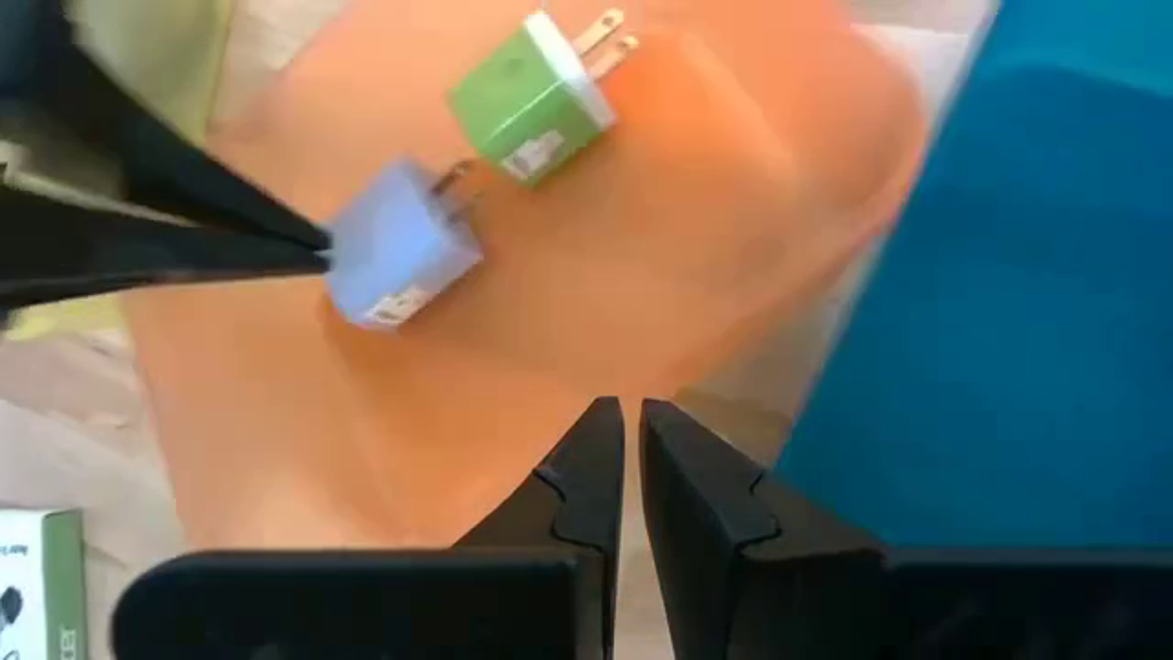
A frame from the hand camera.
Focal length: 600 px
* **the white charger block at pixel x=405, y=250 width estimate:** 0.048 meters
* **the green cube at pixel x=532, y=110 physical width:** 0.038 meters
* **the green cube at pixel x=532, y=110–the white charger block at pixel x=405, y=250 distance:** 0.058 meters
